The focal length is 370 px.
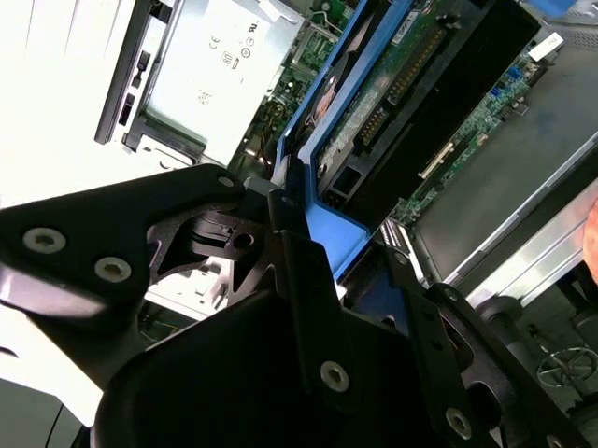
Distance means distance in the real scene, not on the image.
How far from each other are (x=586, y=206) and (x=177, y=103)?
21.18 inches

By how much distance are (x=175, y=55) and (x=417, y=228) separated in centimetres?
35.4

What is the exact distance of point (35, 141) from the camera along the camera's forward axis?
1.548 feet

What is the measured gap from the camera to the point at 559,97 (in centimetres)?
35.8

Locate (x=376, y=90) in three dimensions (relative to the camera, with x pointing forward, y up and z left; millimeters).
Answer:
(129, 46, -27)

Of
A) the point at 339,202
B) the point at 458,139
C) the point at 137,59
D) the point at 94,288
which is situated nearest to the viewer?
the point at 94,288

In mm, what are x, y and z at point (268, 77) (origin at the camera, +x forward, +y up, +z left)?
(273, 108, 22)

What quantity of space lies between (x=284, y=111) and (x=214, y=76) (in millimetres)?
160

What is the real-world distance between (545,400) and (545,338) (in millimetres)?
2068

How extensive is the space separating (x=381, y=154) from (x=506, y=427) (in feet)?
0.28

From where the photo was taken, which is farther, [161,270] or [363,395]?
[161,270]

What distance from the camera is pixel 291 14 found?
251 mm

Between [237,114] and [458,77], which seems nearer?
[458,77]

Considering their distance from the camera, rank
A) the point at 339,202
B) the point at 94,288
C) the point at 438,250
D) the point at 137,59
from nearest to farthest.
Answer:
the point at 94,288 → the point at 339,202 → the point at 137,59 → the point at 438,250

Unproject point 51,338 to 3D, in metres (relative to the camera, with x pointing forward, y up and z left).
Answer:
(0.063, -0.020, 0.042)

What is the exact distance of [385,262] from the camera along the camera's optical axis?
124 millimetres

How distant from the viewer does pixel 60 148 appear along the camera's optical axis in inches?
18.75

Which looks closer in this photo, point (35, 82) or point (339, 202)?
point (339, 202)

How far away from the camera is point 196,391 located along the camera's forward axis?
0.198 ft

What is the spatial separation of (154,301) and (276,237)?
57.6 cm

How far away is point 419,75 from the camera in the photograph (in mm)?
115

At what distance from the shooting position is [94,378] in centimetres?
6.1

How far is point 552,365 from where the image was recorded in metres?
1.75
